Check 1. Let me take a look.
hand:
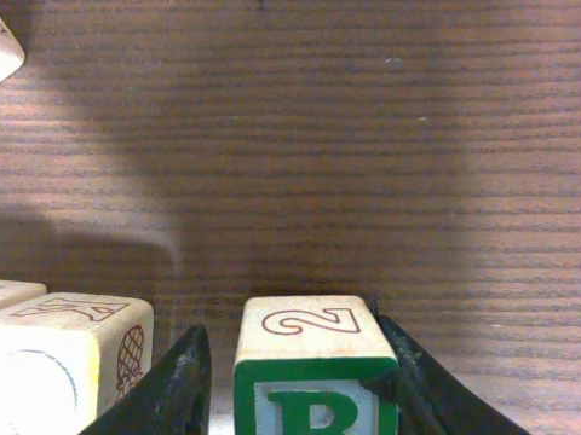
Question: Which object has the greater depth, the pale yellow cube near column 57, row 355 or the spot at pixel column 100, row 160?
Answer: the spot at pixel column 100, row 160

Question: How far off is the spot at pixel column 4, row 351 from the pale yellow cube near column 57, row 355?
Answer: 1.0 cm

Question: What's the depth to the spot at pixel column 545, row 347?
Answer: 10.4 cm

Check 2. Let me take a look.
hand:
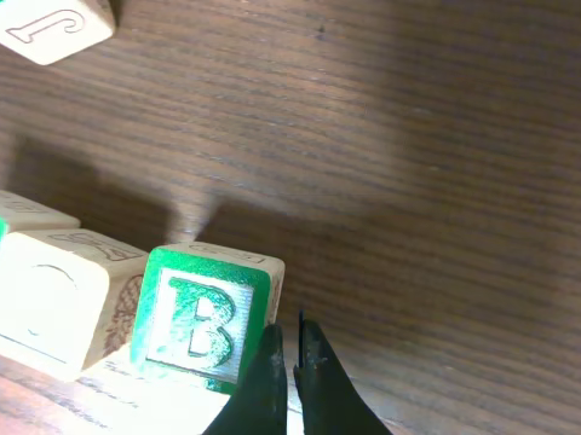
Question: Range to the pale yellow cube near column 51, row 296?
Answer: 9.2 cm

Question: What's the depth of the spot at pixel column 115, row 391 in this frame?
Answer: 12.2 cm

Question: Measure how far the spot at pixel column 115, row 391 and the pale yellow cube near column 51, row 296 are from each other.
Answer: 4.7 cm

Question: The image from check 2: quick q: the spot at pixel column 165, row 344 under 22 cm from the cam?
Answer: yes

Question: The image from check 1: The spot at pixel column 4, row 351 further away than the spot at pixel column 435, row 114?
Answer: no

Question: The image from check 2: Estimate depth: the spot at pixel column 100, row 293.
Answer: 9.2 cm

